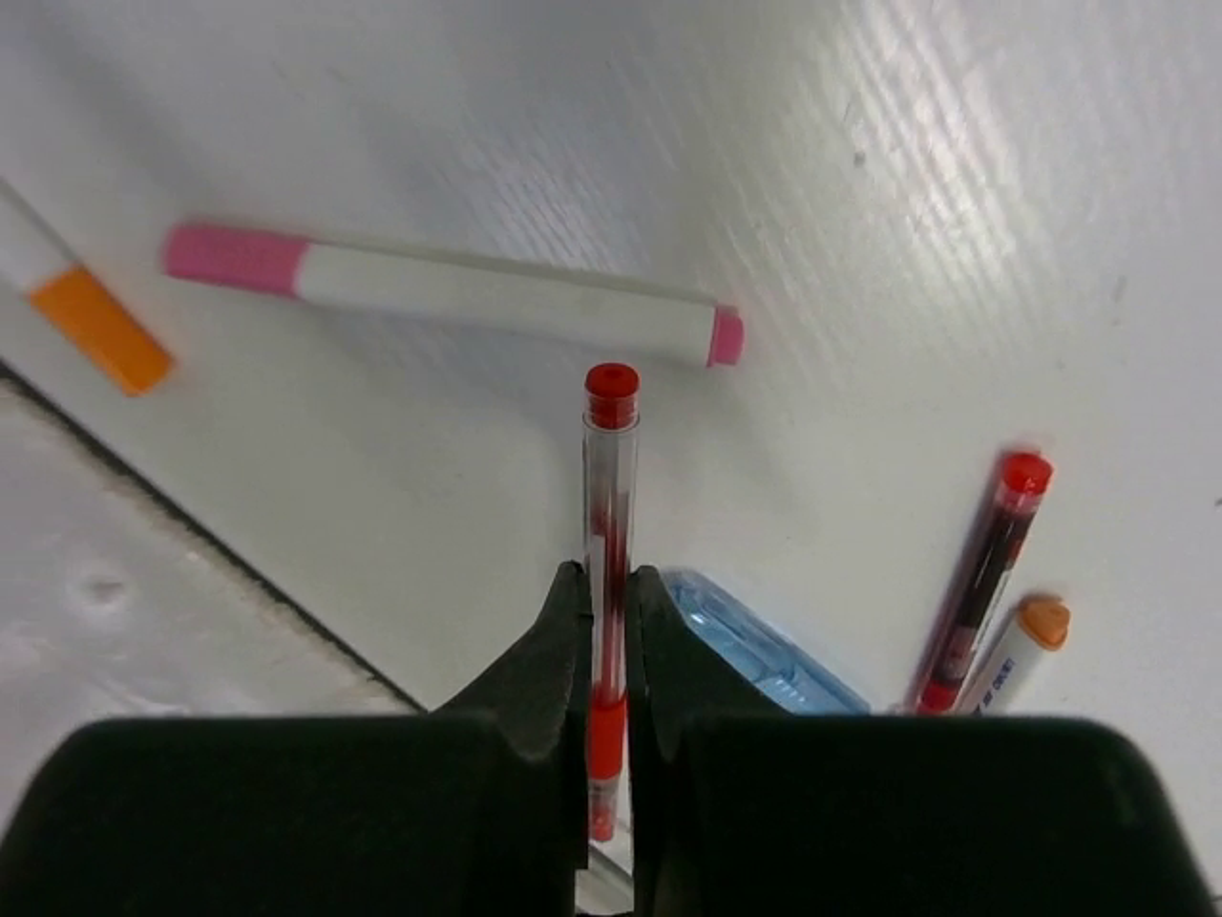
- Is the list [the white marker @ (613, 314), the orange-capped marker @ (73, 300)] already sorted by image x from largest to smallest, with x growing rightward?
- yes
- A crop window is centered on the white marker @ (613, 314). To re-center it on the orange-capped marker @ (73, 300), which way should it slide, right or left?
- left
